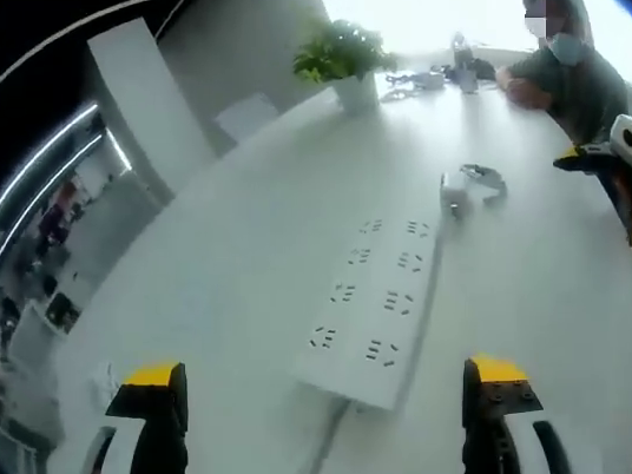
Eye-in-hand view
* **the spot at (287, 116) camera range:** 1121 mm
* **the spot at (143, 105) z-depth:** 1680 mm
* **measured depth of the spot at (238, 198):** 545 mm
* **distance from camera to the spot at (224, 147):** 2533 mm
